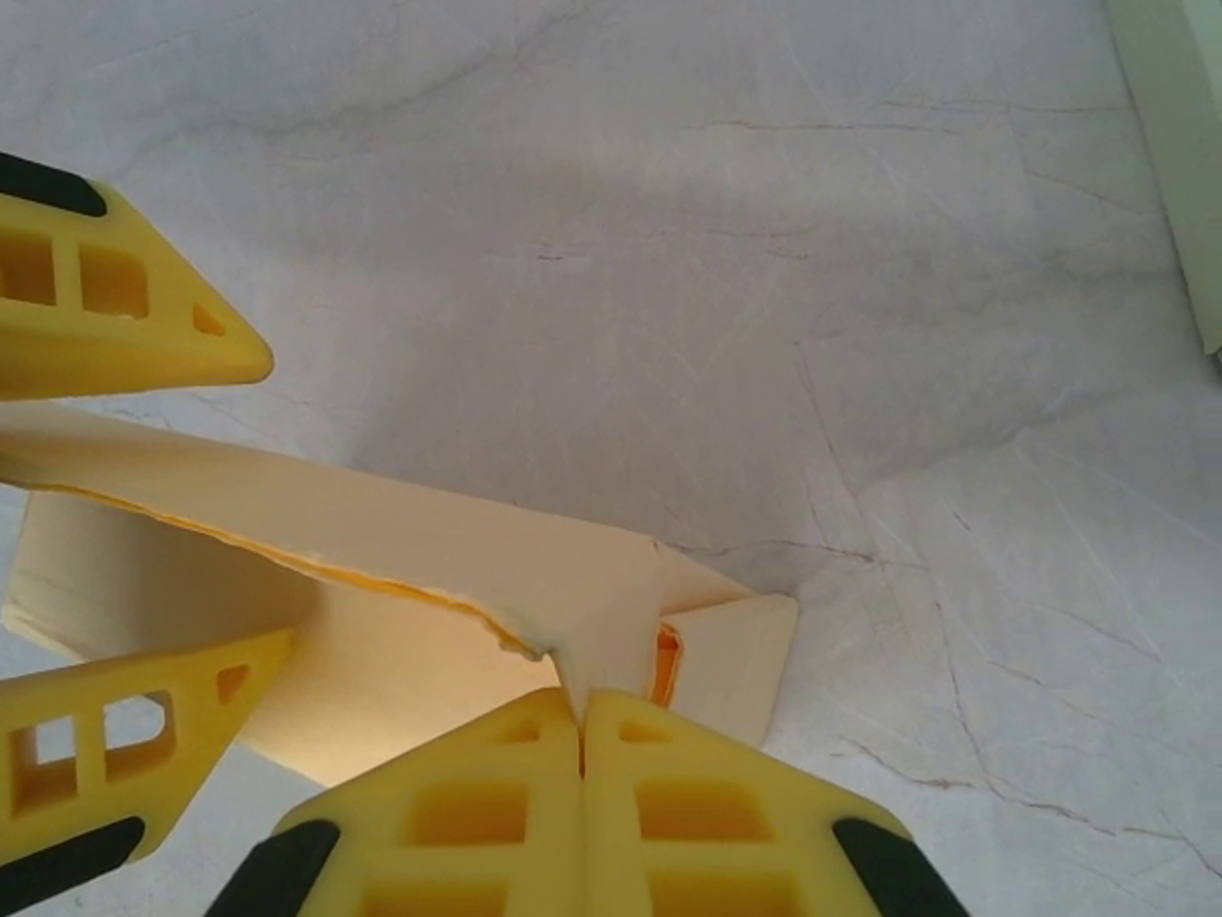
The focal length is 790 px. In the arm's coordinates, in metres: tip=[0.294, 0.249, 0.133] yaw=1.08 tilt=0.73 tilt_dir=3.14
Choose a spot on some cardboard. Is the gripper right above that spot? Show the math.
Cardboard: at (612, 600)
Where the gripper would land: (742, 657)
Offset right in the picture: about 0.003 m
Offset up in the picture: about 0.015 m
Picture right, in the arm's axes = (cos(yaw), sin(yaw)) = (cos(1.08), sin(1.08)) = (0.471, 0.882)
Picture up, in the arm's axes = (-sin(yaw), cos(yaw)) = (-0.882, 0.471)
Move = offset right * picture right + offset up * picture up = 0.003 * (0.471, 0.882) + 0.015 * (-0.882, 0.471) = (-0.012, 0.010) m
Target = tip + move = (0.294, 0.249) + (-0.012, 0.010) = (0.282, 0.259) m
Distance to move = sqrt((-0.012)^2 + 0.010^2) = 0.016 m
Lined up (within 0.02 m)? 0.016 < 0.02, so yes
